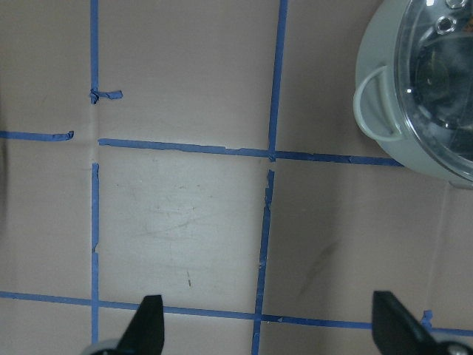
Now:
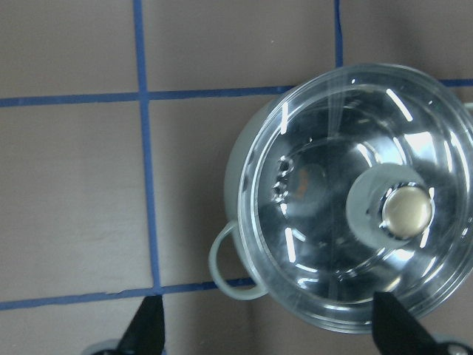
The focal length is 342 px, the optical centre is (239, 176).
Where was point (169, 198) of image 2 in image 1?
[297, 66]
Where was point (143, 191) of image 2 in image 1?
[274, 56]
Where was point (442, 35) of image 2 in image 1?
out of view
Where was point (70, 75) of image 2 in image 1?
out of view
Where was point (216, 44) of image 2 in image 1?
out of view
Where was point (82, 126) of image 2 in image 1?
out of view
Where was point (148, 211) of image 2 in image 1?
[276, 76]
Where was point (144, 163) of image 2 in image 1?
[279, 27]
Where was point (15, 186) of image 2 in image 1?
[161, 34]
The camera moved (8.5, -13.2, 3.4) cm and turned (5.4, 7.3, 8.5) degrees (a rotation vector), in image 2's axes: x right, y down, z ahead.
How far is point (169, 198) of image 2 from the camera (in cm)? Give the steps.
Same point in image 1: (297, 66)
Lens distortion: small
Corrected for the turn = (297, 66) rotated by (-5.4, -7.3, -8.5) degrees = (238, 98)
Shift in y = 98 − 198 = -100 px
Pixels from centre = 98 − 176 = -78 px
Depth = (focal length × move down − pixels from centre × move ahead) / shift = (342 × (-13.2) − (-78) × 3.4) / (-100) = (-4514.4 − (-265.2)) / (-100) = -4249.2 / (-100) = 42.5 cm
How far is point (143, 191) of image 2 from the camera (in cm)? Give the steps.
Same point in image 1: (274, 56)
Lens distortion: small
Corrected for the turn = (274, 56) rotated by (-5.4, -7.3, -8.5) degrees = (215, 91)
Shift in y = 91 − 191 = -100 px
Pixels from centre = 91 − 176 = -85 px
Depth = (focal length × move down − pixels from centre × move ahead) / shift = (342 × (-13.2) − (-85) × 3.4) / (-100) = (-4514.4 − (-289)) / (-100) = -4225.4 / (-100) = 42.3 cm
